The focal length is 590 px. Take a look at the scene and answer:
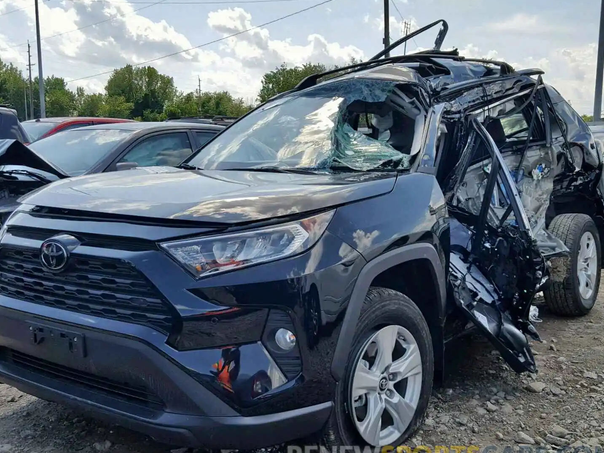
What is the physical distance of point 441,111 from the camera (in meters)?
3.41

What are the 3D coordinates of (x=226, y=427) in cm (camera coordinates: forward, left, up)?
(214, 27, -73)

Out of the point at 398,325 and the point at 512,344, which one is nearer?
the point at 398,325

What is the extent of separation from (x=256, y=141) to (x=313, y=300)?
5.46 ft

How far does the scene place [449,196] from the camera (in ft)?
11.7

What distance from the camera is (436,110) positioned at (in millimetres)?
3409

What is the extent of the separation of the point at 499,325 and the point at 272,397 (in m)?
1.74

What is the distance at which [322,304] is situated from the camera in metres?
2.27

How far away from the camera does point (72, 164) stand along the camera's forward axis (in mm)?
5541

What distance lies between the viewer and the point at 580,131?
5267 mm

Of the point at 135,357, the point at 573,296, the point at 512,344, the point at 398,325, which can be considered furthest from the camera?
the point at 573,296

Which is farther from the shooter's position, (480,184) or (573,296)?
(573,296)

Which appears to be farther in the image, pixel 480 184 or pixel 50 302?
pixel 480 184

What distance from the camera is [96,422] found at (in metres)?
3.09

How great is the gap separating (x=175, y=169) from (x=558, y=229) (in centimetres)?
321

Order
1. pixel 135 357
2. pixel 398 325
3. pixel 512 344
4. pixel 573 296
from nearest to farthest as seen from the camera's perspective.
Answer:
pixel 135 357 < pixel 398 325 < pixel 512 344 < pixel 573 296

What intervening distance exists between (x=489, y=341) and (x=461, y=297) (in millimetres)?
350

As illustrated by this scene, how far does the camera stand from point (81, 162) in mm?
5553

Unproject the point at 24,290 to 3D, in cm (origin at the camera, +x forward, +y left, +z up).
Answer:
(257, 120, -28)

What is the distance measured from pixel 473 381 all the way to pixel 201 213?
2.37m

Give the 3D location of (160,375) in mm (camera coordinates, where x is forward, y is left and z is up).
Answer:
(2149, 514, -541)

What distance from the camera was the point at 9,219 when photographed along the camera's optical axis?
2748 millimetres

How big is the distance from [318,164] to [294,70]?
68959 millimetres
